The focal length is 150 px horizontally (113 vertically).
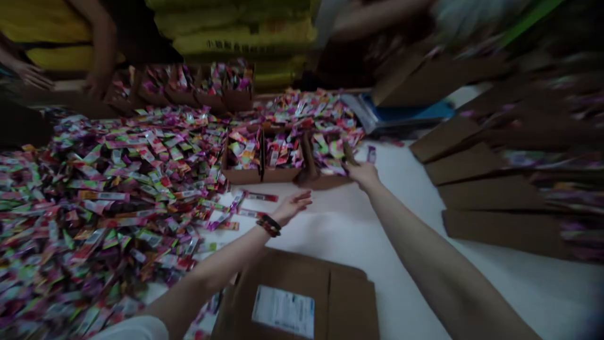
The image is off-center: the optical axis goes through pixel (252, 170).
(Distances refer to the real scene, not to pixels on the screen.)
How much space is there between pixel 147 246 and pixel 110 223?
140 mm

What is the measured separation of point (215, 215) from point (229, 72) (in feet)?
2.35

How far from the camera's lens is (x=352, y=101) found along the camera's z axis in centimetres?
64.0

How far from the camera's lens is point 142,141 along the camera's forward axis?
1.527ft

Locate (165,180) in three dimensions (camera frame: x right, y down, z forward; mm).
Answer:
(-279, 44, 475)

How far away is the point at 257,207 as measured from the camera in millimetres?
519

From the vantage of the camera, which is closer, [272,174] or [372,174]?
[372,174]

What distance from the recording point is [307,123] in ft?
1.92

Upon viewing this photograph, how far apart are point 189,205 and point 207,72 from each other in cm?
69.3

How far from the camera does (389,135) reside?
0.62 metres

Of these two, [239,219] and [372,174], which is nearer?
[372,174]

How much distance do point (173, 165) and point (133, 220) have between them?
0.784 feet

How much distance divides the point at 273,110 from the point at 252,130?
0.36m

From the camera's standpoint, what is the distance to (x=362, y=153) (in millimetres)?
595

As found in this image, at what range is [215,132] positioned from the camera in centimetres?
60.9

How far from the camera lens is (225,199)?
1.767 ft

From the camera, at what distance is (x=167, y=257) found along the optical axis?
44.9 cm

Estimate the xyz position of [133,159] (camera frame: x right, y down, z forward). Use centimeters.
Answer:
(-36.6, -4.4, 45.5)

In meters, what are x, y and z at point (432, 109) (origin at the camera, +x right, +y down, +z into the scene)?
(0.705, -0.313, 0.573)

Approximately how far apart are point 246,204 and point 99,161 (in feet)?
1.62
